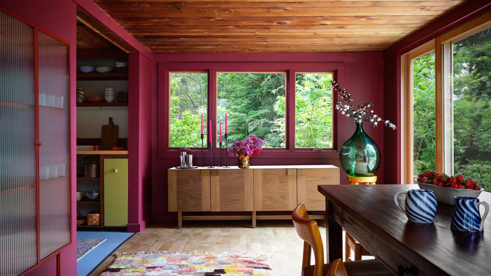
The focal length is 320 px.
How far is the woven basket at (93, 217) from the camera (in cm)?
407.8
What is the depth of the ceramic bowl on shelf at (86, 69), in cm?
428.1
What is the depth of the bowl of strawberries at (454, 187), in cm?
150.7
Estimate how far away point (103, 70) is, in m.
4.250
